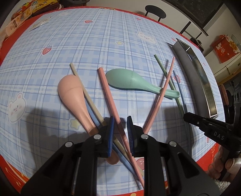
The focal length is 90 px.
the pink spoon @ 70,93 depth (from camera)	11.0 centimeters
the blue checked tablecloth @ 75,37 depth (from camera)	16.7 centimeters
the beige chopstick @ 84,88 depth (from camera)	13.3 centimeters
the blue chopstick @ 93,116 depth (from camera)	12.4 centimeters
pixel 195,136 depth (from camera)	15.9 centimeters
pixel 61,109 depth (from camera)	11.4 centimeters
